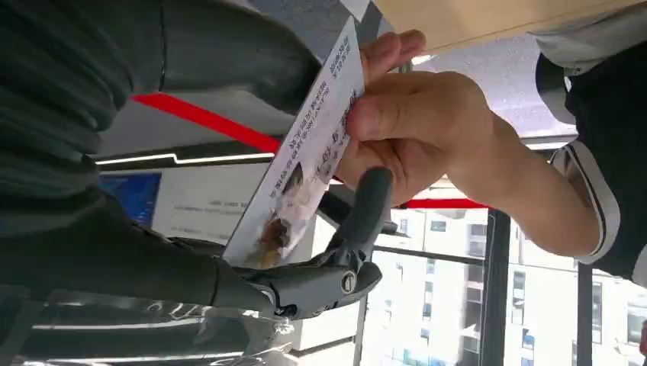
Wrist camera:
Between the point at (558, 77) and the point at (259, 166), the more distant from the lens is the point at (259, 166).
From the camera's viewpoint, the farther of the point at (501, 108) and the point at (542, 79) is the point at (501, 108).
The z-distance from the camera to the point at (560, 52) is 65.2 cm.
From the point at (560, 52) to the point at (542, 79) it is 11.2 cm.
